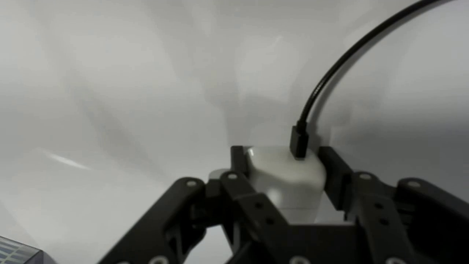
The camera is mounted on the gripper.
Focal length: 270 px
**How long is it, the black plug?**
about 2.1 cm

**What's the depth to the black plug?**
about 14.7 cm

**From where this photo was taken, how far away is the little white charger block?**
about 14.1 cm

